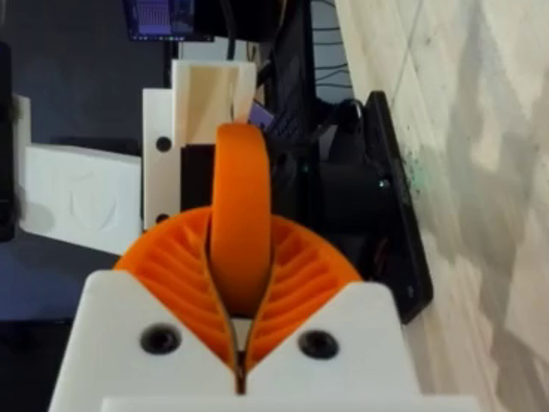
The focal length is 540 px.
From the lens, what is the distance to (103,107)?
8.053 feet

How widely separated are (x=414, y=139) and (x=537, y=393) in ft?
0.697

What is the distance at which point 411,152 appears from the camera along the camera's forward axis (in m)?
0.447

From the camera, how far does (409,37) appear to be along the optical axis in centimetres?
44.7

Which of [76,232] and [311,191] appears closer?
[76,232]

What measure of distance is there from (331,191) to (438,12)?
15.1cm

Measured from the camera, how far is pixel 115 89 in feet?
8.176

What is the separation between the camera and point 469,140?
358mm

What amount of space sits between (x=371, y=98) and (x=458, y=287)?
20.4cm

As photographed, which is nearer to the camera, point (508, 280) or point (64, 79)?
point (508, 280)

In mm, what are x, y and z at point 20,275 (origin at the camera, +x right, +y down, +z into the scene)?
(-1006, 277, 2083)

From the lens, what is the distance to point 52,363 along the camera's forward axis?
5.475 feet

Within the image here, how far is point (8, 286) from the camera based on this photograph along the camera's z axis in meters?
2.066

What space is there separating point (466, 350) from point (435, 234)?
0.084m

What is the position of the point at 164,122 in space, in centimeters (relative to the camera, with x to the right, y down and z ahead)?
(-5.8, -4.4, 28.1)

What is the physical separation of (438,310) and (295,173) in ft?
0.467

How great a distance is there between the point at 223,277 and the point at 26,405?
5.688 ft

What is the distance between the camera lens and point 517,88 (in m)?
0.306

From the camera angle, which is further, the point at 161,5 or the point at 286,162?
the point at 161,5

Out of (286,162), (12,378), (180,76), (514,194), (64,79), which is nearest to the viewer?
(180,76)

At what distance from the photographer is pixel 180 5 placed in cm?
188.7

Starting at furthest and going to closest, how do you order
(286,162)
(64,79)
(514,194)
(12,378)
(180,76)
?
1. (64,79)
2. (12,378)
3. (286,162)
4. (514,194)
5. (180,76)

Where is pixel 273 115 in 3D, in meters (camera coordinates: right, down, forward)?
(-0.004, -0.164, 0.977)
